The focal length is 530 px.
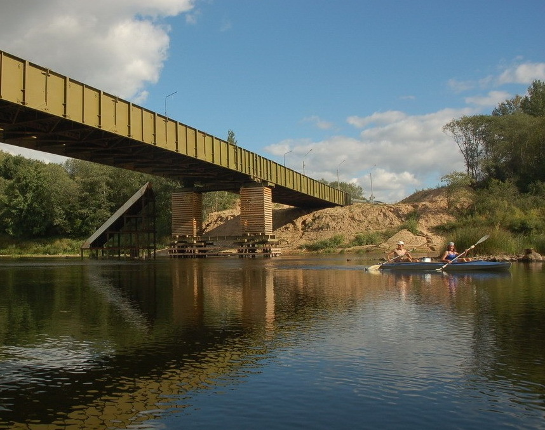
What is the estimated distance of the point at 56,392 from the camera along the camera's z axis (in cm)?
596

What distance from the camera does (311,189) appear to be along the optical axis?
65.8 meters

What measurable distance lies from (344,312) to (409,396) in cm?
601

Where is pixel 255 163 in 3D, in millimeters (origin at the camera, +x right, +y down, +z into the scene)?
(-1663, -5083, 52469)

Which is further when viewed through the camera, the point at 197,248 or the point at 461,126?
the point at 461,126

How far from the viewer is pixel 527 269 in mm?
24469

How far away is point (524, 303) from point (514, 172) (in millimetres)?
62428

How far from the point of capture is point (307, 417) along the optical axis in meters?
5.12

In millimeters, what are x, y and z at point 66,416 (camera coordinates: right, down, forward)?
(-2018, 1978, 5199)

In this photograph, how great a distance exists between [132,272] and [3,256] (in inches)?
1944

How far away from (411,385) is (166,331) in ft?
16.8

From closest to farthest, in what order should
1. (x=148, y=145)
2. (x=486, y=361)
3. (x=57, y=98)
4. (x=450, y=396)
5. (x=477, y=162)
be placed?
(x=450, y=396) < (x=486, y=361) < (x=57, y=98) < (x=148, y=145) < (x=477, y=162)

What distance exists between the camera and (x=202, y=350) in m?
8.02

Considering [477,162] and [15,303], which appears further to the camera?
[477,162]

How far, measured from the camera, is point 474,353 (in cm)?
761

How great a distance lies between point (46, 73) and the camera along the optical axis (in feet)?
93.1

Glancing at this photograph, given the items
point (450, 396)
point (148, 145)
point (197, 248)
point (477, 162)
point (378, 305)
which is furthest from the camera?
point (477, 162)

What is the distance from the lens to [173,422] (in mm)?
5000

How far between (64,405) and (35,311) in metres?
7.86

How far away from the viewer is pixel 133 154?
4041 centimetres

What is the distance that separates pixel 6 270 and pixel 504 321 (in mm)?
31007

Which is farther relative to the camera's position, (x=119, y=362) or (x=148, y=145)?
(x=148, y=145)

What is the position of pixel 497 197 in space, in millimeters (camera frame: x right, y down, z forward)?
(25647, -2031, 60656)
